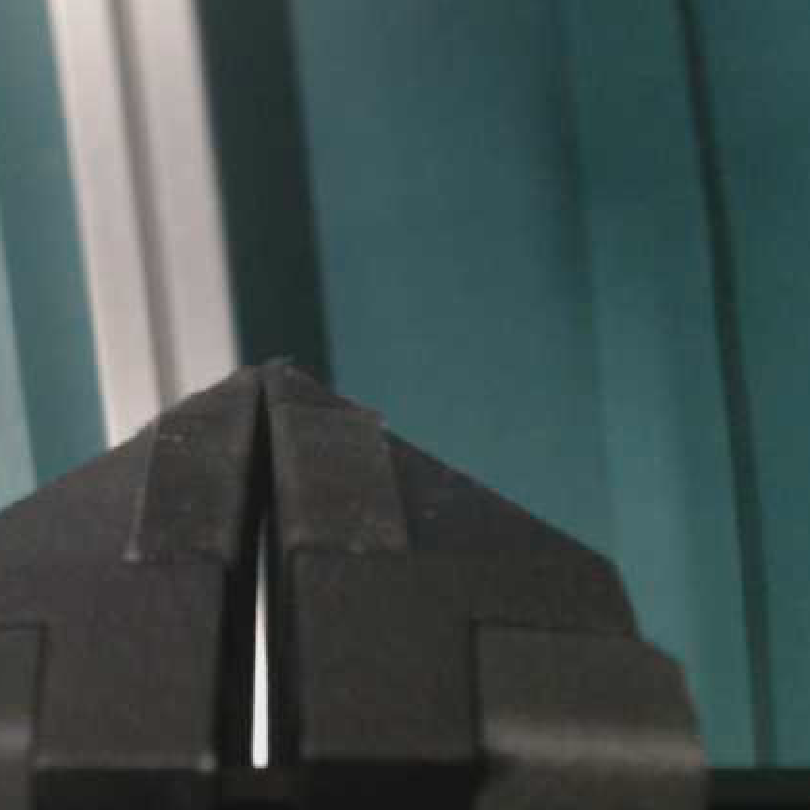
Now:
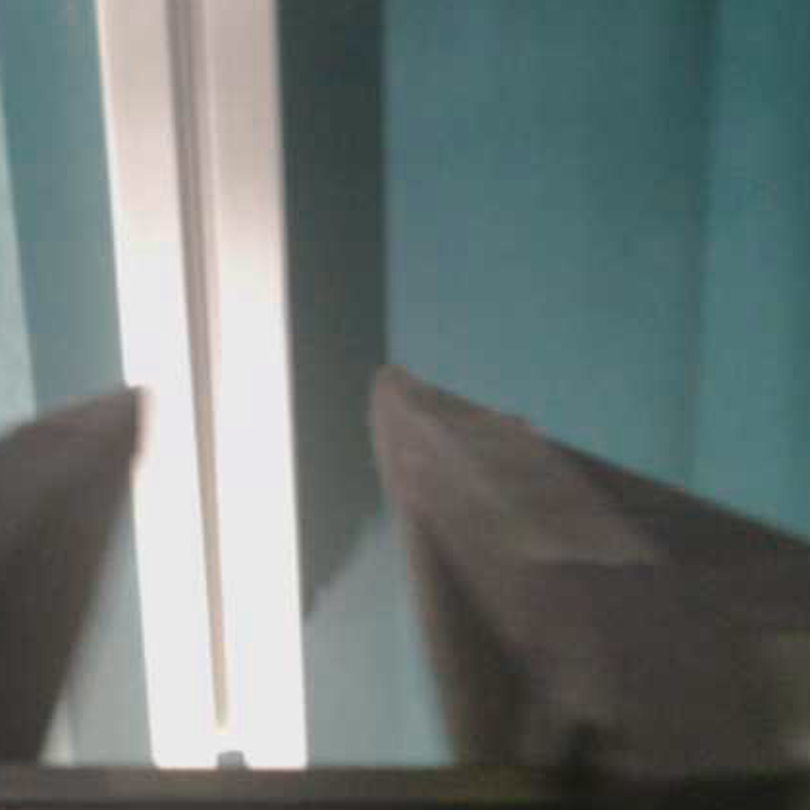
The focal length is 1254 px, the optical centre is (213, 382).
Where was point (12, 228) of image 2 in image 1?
[11, 337]
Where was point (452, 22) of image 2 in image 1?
[362, 147]
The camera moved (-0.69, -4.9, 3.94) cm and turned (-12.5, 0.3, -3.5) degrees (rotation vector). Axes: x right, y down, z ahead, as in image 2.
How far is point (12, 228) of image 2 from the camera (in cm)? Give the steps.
In image 1: (11, 337)
Lens distortion: small
Without the rotation = (11, 337) rotated by (12.5, -0.3, 3.5) degrees = (9, 43)
Parallax in y = 43 − 228 = -185 px
Pixels from centre = 43 − 382 = -339 px
Depth = (focal length × move down − pixels from centre × move ahead) ÷ parallax = (1254 × (-4.9) − (-339) × 3.94) ÷ (-185) = (-6144.6 − (-1335.66)) ÷ (-185) = -4808.94 ÷ (-185) = 26.0 cm
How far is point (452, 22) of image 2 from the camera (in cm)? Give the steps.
In image 1: (362, 147)
Lens distortion: small
Without the rotation = (362, 147) rotated by (12.5, -0.3, 3.5) degrees = (389, -142)
Parallax in y = -142 − 22 = -164 px
Pixels from centre = -142 − 382 = -524 px
Depth = (focal length × move down − pixels from centre × move ahead) ÷ parallax = (1254 × (-4.9) − (-524) × 3.94) ÷ (-164) = (-6144.6 − (-2064.56)) ÷ (-164) = -4080.04 ÷ (-164) = 24.9 cm
